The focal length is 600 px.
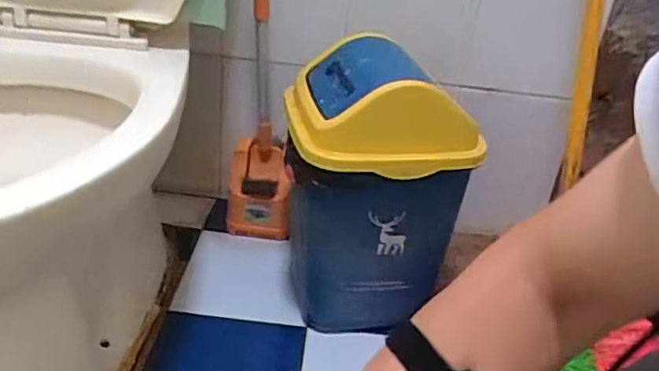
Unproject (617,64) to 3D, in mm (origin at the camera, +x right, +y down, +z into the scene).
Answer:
(485, -203, 1002)

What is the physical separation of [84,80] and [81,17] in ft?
0.25

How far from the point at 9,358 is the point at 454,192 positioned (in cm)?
52.9

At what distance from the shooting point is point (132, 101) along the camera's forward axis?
28.12 inches

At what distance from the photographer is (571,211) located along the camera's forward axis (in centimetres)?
31.8

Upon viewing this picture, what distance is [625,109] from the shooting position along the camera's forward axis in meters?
1.04

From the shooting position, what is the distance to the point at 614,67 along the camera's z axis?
1002 millimetres

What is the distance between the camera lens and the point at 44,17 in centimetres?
71.1

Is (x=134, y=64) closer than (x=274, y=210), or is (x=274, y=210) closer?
(x=134, y=64)

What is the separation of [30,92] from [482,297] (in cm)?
61.2

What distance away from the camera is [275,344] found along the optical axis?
81.6 cm

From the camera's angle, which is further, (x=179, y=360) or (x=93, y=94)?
(x=179, y=360)

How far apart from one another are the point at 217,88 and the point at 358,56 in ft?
1.09

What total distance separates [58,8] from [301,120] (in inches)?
12.82

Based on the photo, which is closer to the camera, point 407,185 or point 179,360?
point 407,185

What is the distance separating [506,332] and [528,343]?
0.01 metres

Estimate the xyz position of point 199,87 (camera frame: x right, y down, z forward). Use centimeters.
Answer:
(-22.2, -16.7, 101.5)

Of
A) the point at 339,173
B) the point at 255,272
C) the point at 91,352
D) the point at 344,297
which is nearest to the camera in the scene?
the point at 339,173

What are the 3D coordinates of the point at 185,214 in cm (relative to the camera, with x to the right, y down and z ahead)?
(-26.6, 5.3, 110.3)

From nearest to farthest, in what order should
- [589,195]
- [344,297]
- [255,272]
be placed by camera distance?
[589,195], [344,297], [255,272]

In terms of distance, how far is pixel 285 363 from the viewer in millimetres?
787

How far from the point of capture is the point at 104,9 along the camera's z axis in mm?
743

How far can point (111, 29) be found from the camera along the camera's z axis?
717mm
